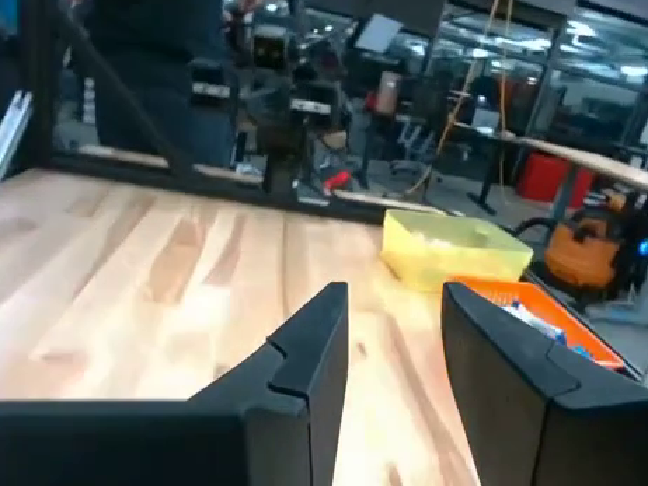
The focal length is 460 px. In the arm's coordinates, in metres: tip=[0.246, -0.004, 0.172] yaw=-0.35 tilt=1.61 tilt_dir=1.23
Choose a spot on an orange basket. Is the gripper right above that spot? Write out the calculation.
Orange basket: pixel (537, 297)
Going straight down, the gripper lands: below the image
Error right in the image ≈ 0.219 m
Error up in the image ≈ 0.363 m
Image right, in the arm's axes = (cos(yaw), sin(yaw)) = (cos(-0.35), sin(-0.35)) = (0.939, -0.343)
Image up, in the arm's axes = (-sin(yaw), cos(yaw)) = (0.343, 0.939)
Move = error right · image right + error up · image up = 0.219 · (0.939, -0.343) + 0.363 · (0.343, 0.939) = (0.330, 0.266) m
Goal = tip + move = (0.246, -0.004) + (0.330, 0.266) = (0.576, 0.262) m
Distance to move = √(0.330² + 0.266²) = 0.424 m
Lined up (within 0.02 m)? 0.424 ≥ 0.02, so no
